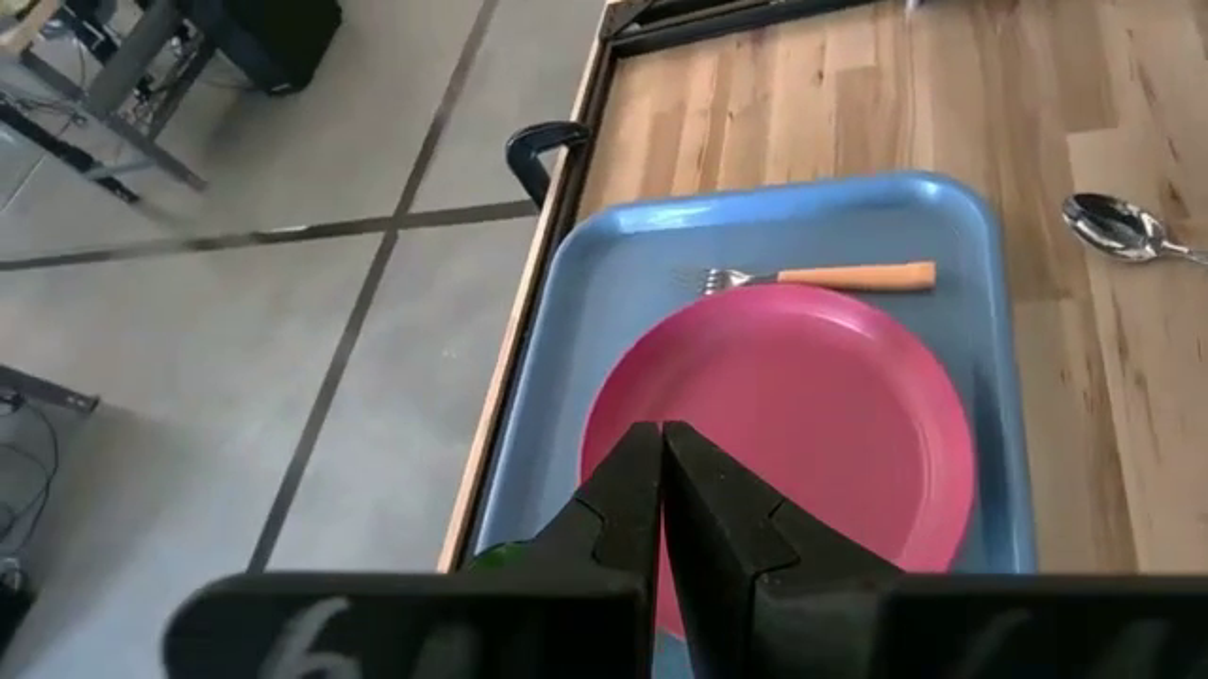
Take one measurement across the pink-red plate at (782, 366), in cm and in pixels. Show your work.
Physical span ≈ 24.0 cm
Edge pixels: (622, 359), (973, 461)
Span in the image = √((973 - 622)² + (461 - 359)²) = 366 px
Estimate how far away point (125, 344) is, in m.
2.587
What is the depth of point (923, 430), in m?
0.382
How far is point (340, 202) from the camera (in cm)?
249.4
